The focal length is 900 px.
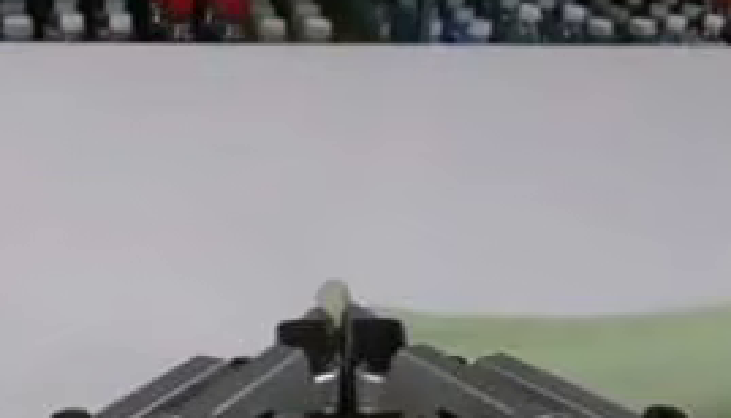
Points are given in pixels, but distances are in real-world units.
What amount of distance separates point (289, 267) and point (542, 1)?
1.25m

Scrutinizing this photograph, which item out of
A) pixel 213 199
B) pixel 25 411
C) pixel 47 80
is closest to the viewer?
pixel 25 411

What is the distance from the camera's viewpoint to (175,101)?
471 millimetres

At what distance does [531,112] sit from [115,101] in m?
0.24

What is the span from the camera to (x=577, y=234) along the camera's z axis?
42.0 cm

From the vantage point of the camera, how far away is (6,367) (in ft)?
0.96

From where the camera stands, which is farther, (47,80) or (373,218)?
(47,80)

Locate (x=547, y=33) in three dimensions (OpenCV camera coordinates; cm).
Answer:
(30.1, -29.5, 150.1)

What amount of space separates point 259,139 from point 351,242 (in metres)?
0.09

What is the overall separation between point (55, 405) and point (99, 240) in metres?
0.09

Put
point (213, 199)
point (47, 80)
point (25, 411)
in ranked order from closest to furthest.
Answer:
1. point (25, 411)
2. point (213, 199)
3. point (47, 80)

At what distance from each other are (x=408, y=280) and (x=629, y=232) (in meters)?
0.12

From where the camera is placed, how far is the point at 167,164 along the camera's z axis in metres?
0.42

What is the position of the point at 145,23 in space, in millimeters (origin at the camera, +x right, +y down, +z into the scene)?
(-325, -273, 1266)

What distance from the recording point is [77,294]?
12.98 inches

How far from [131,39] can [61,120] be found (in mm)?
843

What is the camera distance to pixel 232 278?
0.35 metres

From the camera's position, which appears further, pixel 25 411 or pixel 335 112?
pixel 335 112

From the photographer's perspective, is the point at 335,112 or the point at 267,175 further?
the point at 335,112

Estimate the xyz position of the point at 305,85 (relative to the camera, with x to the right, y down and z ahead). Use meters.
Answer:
(-0.036, -0.072, 0.515)

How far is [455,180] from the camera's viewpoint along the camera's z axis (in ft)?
1.46

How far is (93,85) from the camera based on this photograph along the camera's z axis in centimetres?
47.6

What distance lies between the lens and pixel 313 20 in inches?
52.32
